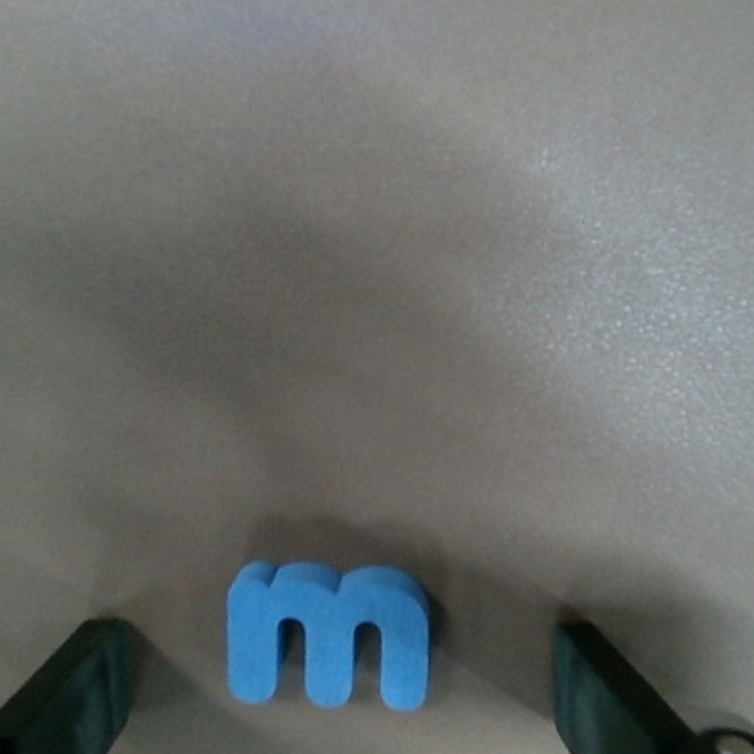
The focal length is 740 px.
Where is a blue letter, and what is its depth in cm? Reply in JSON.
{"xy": [330, 603], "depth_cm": 13.0}
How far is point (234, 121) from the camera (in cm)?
12.8
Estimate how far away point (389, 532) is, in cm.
13.5
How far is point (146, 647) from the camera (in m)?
0.14
